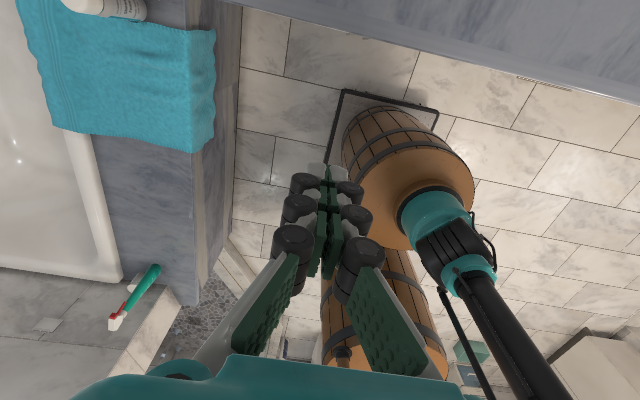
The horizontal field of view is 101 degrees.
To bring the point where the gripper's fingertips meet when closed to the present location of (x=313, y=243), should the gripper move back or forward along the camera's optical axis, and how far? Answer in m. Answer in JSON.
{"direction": "back", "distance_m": 0.059}

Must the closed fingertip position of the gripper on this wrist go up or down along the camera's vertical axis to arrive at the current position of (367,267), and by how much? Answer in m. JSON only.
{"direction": "down", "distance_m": 0.026}

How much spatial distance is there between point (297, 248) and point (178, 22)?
2.844ft

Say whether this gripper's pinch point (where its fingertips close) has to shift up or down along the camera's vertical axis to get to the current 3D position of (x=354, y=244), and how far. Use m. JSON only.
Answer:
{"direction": "down", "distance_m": 0.020}

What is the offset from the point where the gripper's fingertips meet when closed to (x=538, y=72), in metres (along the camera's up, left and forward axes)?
(0.241, -0.417, 0.354)

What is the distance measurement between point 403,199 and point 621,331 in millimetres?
3018

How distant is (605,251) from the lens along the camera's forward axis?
182.5 cm

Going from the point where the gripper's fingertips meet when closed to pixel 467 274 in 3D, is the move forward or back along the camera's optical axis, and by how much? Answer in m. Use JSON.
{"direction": "forward", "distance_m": 0.371}

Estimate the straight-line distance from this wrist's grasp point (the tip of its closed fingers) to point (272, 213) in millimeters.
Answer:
1587

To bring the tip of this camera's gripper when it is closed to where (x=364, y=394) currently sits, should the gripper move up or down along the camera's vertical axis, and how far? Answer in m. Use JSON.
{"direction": "down", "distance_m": 0.036}

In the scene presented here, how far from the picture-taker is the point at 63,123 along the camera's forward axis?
2.630 ft

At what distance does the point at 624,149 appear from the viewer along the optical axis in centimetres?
145.4

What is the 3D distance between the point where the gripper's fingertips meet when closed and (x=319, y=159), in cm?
137.9

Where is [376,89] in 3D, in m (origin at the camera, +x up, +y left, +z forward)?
(0.554, -0.283, 1.316)

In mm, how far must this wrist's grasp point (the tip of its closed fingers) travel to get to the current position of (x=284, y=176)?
1441

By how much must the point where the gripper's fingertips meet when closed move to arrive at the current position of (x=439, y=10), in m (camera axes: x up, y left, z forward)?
(0.326, -0.206, 0.307)

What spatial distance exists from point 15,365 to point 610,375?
11.298ft

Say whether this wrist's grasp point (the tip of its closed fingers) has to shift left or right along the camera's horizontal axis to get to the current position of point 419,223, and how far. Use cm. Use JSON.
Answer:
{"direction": "right", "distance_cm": 24.8}

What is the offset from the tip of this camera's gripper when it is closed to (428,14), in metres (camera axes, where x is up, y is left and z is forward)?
(0.321, -0.188, 0.310)

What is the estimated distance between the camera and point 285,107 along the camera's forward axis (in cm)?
136.6
